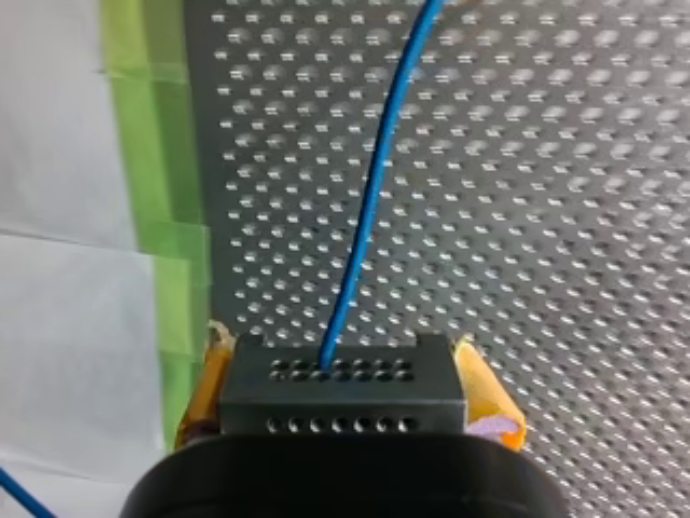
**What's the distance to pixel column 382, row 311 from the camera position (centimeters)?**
Looking through the camera, pixel column 382, row 311 is about 44.1 centimeters away.

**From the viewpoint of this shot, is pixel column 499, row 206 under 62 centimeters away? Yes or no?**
Yes.

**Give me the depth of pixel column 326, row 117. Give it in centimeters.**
In this image, the depth of pixel column 326, row 117 is roughly 38.8 centimeters.

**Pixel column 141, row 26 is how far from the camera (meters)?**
The range from the camera to pixel column 141, row 26 is 0.382 meters.

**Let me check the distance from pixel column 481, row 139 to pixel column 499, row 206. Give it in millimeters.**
The 3D distance between pixel column 481, row 139 and pixel column 499, row 206 comes to 43 millimeters.

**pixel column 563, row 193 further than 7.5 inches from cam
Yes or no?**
Yes.

